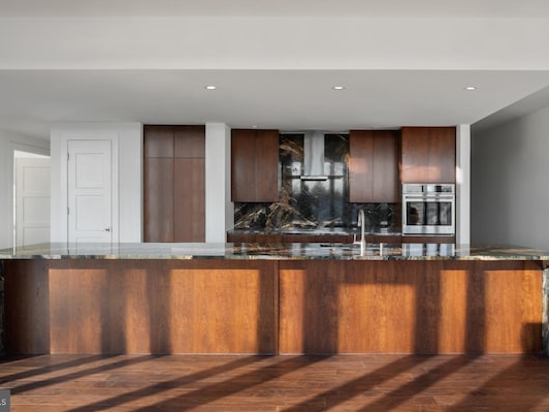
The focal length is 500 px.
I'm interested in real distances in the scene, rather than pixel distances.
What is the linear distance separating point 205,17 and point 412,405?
9.87ft

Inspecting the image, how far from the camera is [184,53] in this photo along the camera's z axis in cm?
376

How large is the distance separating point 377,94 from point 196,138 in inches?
109

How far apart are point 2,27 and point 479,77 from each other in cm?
370

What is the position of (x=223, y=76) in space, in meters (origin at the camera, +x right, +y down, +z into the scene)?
(-0.41, -1.04, 4.01)

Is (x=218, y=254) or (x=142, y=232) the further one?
(x=142, y=232)

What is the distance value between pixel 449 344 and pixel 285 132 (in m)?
4.15

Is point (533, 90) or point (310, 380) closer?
point (310, 380)

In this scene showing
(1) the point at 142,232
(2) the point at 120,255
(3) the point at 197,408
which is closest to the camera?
(3) the point at 197,408

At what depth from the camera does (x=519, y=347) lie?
152 inches

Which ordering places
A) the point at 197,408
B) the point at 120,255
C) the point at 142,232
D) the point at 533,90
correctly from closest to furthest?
the point at 197,408 → the point at 120,255 → the point at 533,90 → the point at 142,232

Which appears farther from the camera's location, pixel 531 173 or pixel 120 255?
pixel 531 173

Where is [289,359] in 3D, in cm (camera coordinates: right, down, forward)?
(11, 115, 374)

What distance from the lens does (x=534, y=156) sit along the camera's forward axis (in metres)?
7.11

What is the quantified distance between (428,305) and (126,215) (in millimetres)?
4036

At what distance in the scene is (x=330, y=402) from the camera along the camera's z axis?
294 centimetres

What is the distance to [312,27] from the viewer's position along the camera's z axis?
3.76 metres

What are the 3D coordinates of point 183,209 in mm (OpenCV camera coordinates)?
(-1200, 41, 6552)

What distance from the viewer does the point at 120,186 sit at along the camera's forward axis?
6375 mm

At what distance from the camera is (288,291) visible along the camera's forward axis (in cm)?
386

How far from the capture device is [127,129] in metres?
6.35

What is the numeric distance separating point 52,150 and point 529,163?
21.6 ft

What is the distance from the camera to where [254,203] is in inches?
287
